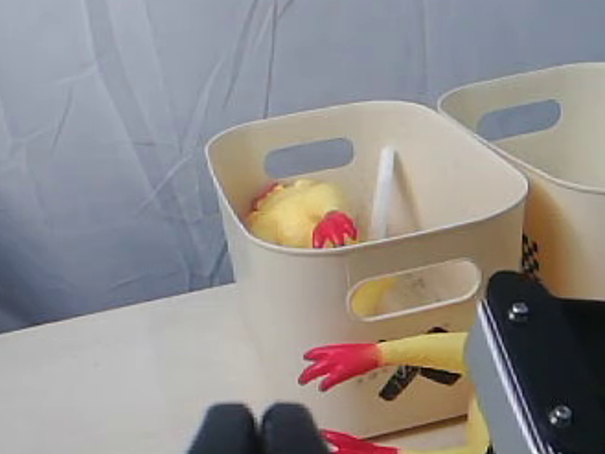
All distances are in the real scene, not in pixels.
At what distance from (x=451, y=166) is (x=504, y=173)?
0.094 metres

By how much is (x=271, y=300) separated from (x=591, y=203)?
196 mm

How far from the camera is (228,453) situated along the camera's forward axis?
100 mm

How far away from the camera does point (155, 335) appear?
0.718m

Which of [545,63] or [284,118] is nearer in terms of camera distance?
[284,118]

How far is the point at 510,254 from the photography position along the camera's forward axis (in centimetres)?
53.7

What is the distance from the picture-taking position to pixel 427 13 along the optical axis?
0.884 metres

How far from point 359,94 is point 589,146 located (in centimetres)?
22.7

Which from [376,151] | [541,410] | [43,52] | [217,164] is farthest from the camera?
[43,52]

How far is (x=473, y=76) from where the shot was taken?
0.929 meters

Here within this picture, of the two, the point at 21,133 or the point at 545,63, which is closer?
the point at 21,133

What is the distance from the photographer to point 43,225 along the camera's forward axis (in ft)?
2.986

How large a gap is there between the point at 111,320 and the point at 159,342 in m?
0.063

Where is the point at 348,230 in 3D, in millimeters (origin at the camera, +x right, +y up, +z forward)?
(27, -2, 535)

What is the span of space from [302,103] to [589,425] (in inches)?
24.59

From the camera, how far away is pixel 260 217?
2.183 feet

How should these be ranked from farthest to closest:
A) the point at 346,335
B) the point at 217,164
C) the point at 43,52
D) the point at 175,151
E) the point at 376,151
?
the point at 175,151 → the point at 43,52 → the point at 376,151 → the point at 217,164 → the point at 346,335

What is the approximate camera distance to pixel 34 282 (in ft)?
3.137

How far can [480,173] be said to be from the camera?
2.040 feet

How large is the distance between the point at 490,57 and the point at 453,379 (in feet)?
1.503

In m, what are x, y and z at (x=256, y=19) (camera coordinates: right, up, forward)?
(-0.043, 0.193, 0.840)

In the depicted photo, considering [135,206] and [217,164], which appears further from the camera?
[135,206]

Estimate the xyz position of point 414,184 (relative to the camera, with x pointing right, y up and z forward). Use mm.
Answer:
(90, 34, 732)
